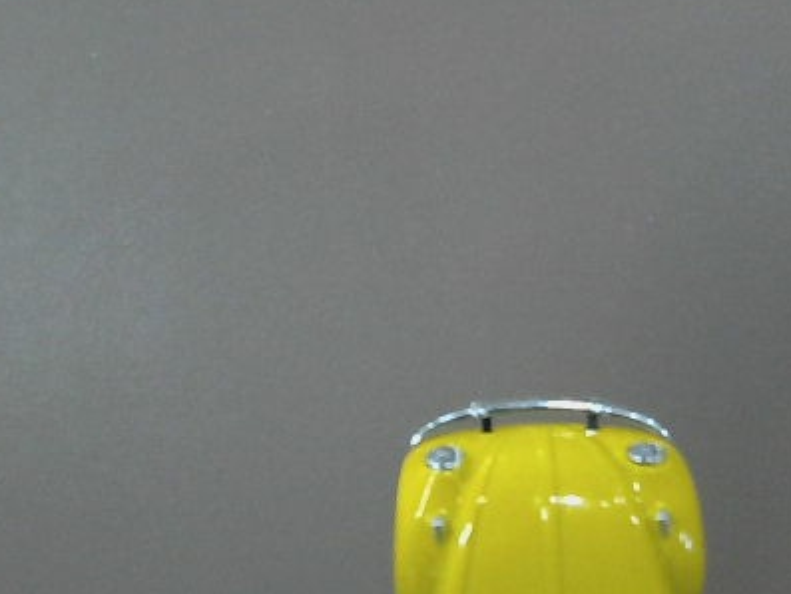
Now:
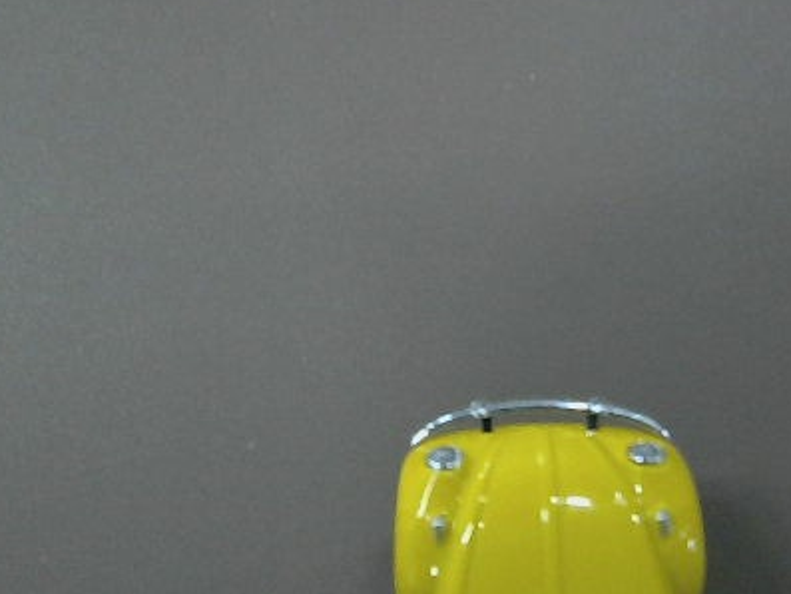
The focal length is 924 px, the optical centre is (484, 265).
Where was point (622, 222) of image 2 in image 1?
[723, 339]
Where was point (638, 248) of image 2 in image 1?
[737, 361]
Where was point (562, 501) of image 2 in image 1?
moved
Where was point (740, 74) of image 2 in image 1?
out of view
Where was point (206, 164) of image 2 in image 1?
[378, 297]
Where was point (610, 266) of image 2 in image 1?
[714, 377]
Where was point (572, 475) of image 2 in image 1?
moved
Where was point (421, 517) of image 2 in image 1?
moved
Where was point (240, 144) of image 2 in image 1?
[404, 280]
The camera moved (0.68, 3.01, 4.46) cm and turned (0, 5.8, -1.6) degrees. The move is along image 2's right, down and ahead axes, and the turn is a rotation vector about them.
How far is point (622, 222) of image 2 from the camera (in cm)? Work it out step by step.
Match in image 1: (723, 339)
Lens distortion: small
Without the rotation = (723, 339) rotated by (0, -5.8, 1.6) degrees = (623, 343)
Shift in y = 343 − 222 = 121 px
Pixels from centre = 343 − 265 = 78 px
Depth = (focal length × move down − pixels from centre × move ahead) / shift = (924 × 3.01 − 78 × 4.46) / 121 = (2781.24 − 347.88) / 121 = 2433.36 / 121 = 20.1 cm
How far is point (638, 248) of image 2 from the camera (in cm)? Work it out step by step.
Match in image 1: (737, 361)
Lens distortion: small
Without the rotation = (737, 361) rotated by (0, -5.8, 1.6) degrees = (636, 364)
Shift in y = 364 − 248 = 116 px
Pixels from centre = 364 − 265 = 99 px
Depth = (focal length × move down − pixels from centre × move ahead) / shift = (924 × 3.01 − 99 × 4.46) / 116 = (2781.24 − 441.54) / 116 = 2339.7 / 116 = 20.2 cm
